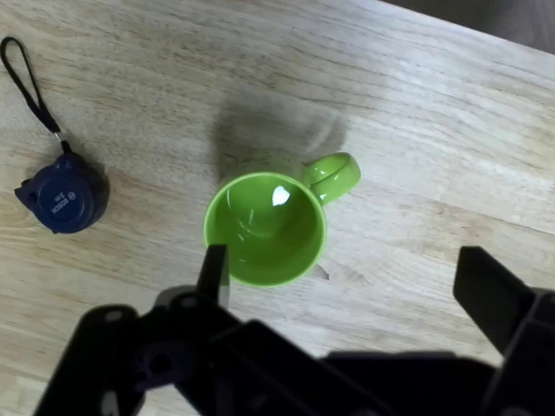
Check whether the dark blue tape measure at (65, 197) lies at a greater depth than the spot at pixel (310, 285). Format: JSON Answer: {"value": false}
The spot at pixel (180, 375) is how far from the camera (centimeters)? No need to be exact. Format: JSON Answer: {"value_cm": 12}
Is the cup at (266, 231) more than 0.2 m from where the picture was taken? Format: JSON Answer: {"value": true}
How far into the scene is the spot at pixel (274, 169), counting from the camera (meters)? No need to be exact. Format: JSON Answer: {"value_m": 0.29}
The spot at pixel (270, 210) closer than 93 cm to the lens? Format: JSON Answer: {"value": true}
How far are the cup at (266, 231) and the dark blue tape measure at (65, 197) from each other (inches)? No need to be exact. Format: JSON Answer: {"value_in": 7}
